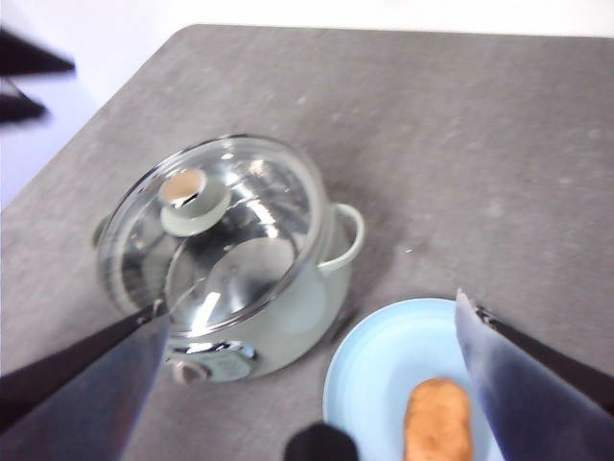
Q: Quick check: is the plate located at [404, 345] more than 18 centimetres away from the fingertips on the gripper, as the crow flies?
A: yes
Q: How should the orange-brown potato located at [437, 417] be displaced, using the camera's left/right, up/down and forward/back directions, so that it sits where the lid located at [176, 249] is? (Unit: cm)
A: left by 24 centimetres; up by 13 centimetres; forward by 9 centimetres
